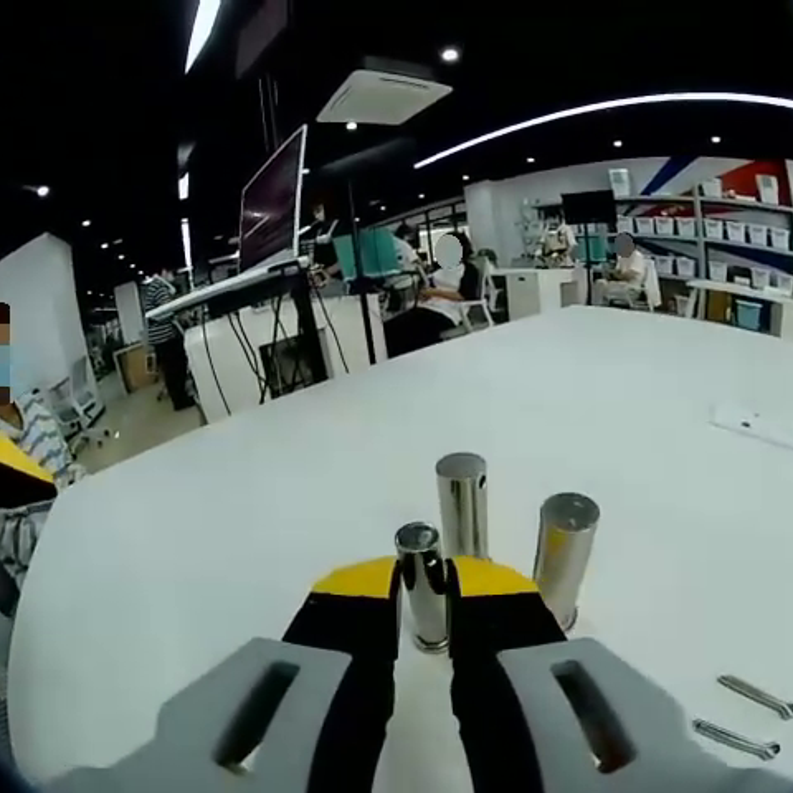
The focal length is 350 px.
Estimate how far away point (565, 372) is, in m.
0.396
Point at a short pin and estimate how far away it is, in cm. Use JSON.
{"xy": [420, 592], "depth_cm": 10.6}
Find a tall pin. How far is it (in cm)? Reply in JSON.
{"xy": [461, 498], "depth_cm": 12.9}
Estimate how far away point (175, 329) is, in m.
2.655
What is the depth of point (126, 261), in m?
3.901
